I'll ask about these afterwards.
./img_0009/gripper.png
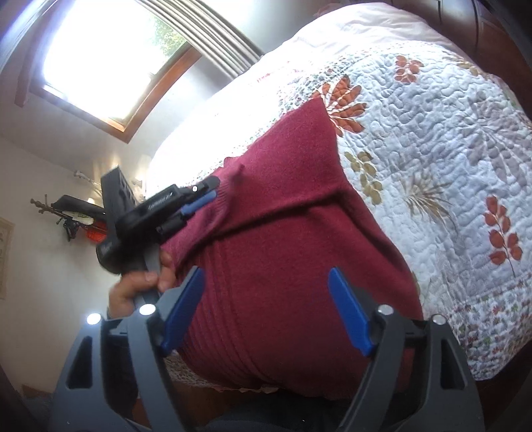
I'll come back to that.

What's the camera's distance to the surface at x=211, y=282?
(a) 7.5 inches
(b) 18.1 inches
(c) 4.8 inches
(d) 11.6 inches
(d) 11.6 inches
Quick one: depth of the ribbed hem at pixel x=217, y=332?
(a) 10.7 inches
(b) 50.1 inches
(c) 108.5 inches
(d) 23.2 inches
(a) 10.7 inches
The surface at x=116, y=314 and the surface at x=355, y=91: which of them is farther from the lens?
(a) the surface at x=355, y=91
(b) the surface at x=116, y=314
(a) the surface at x=355, y=91
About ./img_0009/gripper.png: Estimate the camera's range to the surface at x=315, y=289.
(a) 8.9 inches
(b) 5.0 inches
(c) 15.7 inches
(a) 8.9 inches
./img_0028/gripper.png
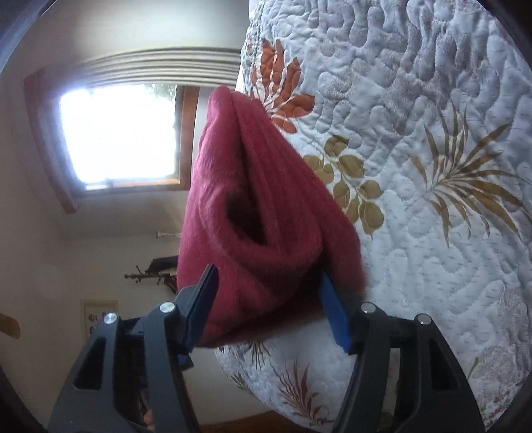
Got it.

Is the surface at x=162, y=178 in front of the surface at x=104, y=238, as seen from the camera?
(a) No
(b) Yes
(b) Yes
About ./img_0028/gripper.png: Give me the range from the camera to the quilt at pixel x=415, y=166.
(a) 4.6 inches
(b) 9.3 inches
(a) 4.6 inches
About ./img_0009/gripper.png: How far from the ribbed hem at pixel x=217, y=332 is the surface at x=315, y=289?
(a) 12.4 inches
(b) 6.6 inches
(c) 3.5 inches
(b) 6.6 inches
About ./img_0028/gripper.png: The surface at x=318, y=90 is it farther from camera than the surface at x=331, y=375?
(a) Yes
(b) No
(a) Yes
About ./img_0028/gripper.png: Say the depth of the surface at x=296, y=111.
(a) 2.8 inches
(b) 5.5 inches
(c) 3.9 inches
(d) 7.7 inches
(d) 7.7 inches
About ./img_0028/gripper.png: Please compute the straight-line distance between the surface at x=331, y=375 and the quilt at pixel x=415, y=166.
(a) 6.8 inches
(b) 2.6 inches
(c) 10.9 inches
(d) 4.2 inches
(a) 6.8 inches
